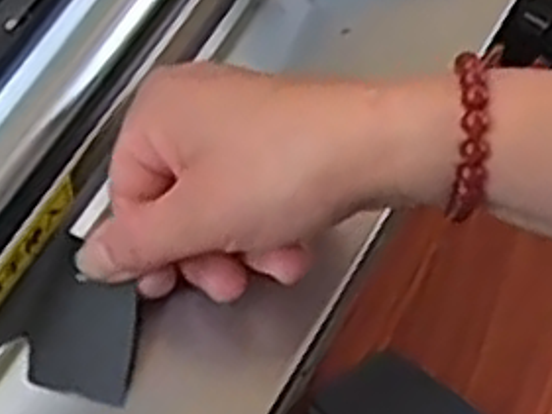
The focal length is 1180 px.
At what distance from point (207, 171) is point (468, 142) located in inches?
3.22

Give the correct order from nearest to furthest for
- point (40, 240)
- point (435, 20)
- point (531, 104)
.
point (531, 104)
point (40, 240)
point (435, 20)

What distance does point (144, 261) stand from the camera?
0.39m

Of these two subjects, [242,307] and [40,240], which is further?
[242,307]

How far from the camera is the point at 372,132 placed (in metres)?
0.36

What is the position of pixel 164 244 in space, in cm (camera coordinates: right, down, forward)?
(-3.7, 1.2, 38.6)

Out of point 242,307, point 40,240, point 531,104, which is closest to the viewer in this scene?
point 531,104

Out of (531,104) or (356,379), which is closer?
(531,104)

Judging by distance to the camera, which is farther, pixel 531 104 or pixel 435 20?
pixel 435 20

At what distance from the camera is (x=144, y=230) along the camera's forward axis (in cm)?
38.6

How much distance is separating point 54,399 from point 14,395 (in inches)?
0.56

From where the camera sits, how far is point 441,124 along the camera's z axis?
1.187 ft

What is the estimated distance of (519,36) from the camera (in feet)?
1.76

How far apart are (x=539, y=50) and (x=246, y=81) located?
198 millimetres

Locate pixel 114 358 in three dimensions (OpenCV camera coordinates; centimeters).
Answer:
(-5.8, 5.5, 42.0)

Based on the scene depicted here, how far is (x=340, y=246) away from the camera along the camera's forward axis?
18.31 inches

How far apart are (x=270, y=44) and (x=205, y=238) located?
154 mm

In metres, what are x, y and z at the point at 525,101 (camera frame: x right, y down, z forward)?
(0.073, -0.031, 0.351)

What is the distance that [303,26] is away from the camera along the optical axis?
0.51 meters

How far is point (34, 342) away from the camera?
41.8cm

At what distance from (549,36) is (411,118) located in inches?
7.74

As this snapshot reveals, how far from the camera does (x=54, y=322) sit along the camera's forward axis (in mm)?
420

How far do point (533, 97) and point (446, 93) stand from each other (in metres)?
0.03
